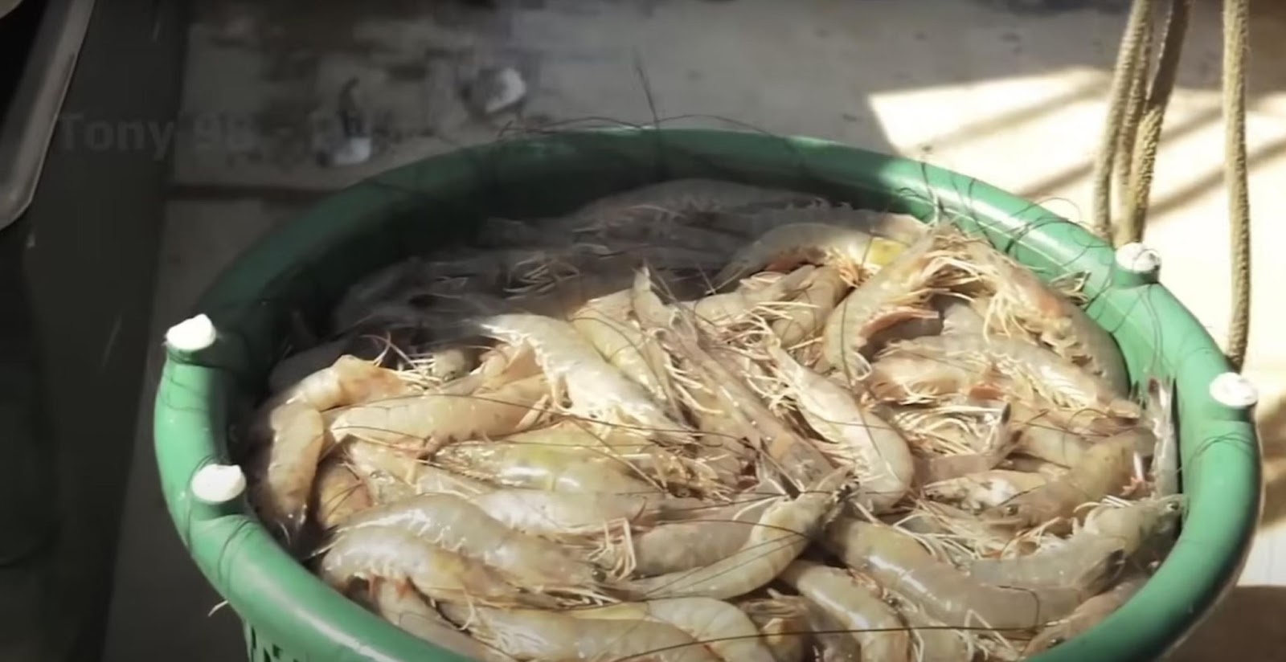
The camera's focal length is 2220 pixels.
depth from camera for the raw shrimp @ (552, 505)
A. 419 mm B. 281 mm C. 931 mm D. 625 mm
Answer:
C.
